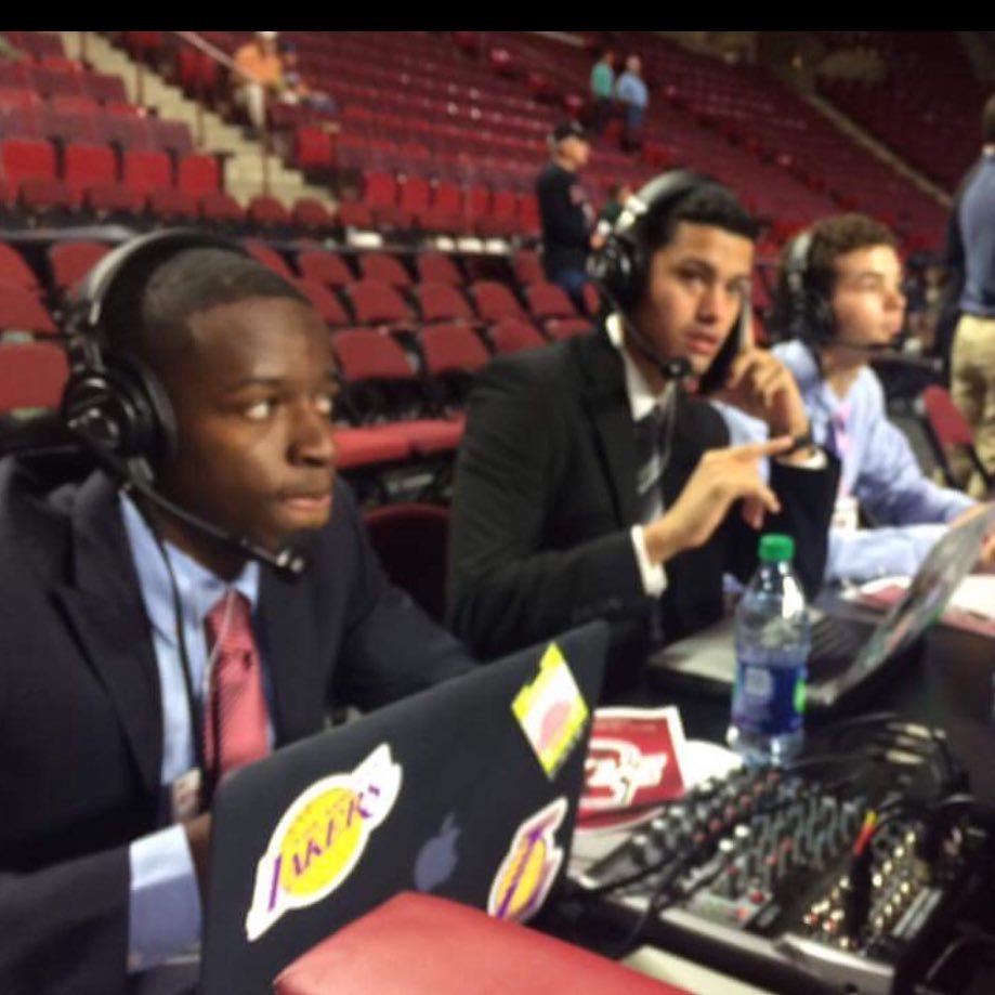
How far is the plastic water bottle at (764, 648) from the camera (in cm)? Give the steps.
Edges: (778, 533), (764, 765)
Real size ~ 23.3 cm
Size in pixels = sqrt((778 - 764)**2 + (765 - 533)**2) = 232 px
Focal length ~ 1200 px
Distance = focal length * real size / size in pixels = 1200 * 23.3 / 232 = 120.5 cm
